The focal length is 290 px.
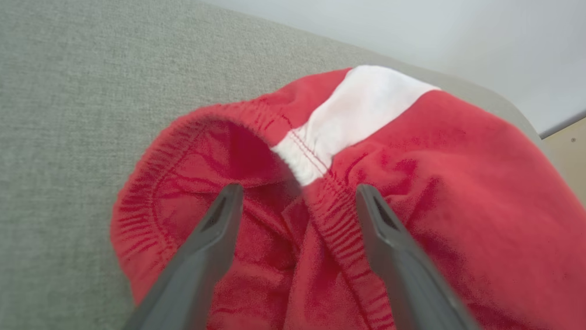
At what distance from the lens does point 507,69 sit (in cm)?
67.4

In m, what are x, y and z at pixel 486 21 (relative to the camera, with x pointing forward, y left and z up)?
(0.539, -0.364, 0.270)

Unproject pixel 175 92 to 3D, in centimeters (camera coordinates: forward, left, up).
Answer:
(13.6, 5.6, 3.5)

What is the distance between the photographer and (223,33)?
0.183m

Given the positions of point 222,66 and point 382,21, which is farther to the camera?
point 382,21

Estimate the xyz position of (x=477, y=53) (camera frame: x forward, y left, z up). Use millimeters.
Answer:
(606, -392, 237)

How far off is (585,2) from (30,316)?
883 millimetres

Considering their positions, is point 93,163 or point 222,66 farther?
point 222,66

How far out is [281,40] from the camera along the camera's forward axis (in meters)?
0.213

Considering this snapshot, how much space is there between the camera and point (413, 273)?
0.070 m

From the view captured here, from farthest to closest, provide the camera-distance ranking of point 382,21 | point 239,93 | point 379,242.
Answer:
point 382,21, point 239,93, point 379,242

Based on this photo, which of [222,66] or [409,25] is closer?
[222,66]

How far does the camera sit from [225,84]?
15.6 cm

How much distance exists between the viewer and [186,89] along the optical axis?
5.52 inches

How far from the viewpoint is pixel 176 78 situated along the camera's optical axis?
0.464 feet

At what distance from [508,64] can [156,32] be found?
0.779m

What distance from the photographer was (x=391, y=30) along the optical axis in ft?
1.668

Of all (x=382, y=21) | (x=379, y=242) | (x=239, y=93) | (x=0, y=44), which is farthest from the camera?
(x=382, y=21)

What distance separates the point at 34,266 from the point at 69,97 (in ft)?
0.217

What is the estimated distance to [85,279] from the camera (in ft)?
0.269

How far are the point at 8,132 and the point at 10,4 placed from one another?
70 mm

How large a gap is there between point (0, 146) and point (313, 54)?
193 mm

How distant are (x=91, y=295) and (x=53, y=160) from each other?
0.049 metres
